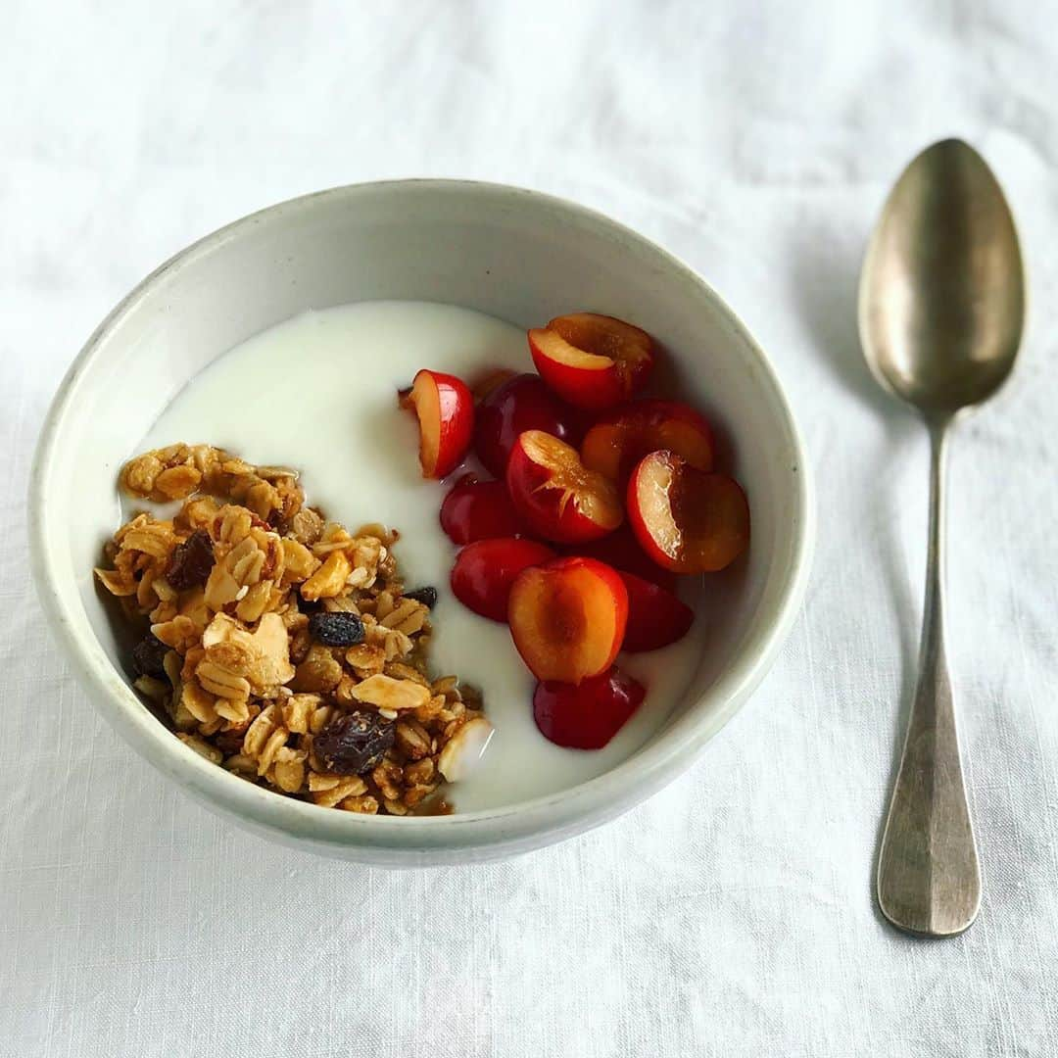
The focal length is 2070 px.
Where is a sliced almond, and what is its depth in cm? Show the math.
Position in the image: (392, 693)
Opposite edges: (353, 690), (428, 697)
Apparent span = √((428 − 353)² + (697 − 690)²) = 75 px
Actual span ≈ 1.5 cm
Distance = focal length × actual span ÷ apparent span = 2070 × 1.5 ÷ 75 = 41.4 cm
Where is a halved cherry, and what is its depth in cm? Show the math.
Position in the image: (647, 437)
Opposite edges: (581, 446), (711, 428)
Apparent span = √((711 − 581)² + (446 − 428)²) = 131 px
Actual span ≈ 2.7 cm
Distance = focal length × actual span ÷ apparent span = 2070 × 2.7 ÷ 131 = 42.7 cm
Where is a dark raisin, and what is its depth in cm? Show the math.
Position in the image: (354, 743)
Opposite edges: (317, 756), (393, 728)
Apparent span = √((393 − 317)² + (756 − 728)²) = 81 px
Actual span ≈ 1.5 cm
Distance = focal length × actual span ÷ apparent span = 2070 × 1.5 ÷ 81 = 38.3 cm
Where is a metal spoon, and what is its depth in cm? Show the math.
Position in the image: (941, 374)
Opposite edges: (929, 934), (948, 140)
Apparent span = √((948 − 929)² + (934 − 140)²) = 794 px
Actual span ≈ 19.0 cm
Distance = focal length × actual span ÷ apparent span = 2070 × 19.0 ÷ 794 = 49.5 cm
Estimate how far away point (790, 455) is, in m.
0.403
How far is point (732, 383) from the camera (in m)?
0.420
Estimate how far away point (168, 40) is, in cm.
54.5
